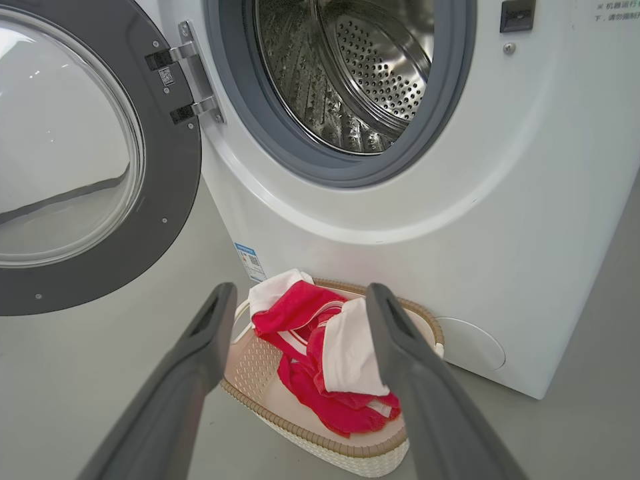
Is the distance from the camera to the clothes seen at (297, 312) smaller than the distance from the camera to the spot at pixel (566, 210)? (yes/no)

no

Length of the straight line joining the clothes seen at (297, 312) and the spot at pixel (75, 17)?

46.3 cm

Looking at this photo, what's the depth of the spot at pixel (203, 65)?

44.4 cm

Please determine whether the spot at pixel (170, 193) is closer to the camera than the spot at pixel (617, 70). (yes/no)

no

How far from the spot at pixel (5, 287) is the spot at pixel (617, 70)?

64.6 cm

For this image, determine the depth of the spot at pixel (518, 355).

41.2 cm

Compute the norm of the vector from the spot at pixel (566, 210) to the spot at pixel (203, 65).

45.8 cm

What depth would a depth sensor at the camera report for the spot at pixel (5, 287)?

38.0 cm

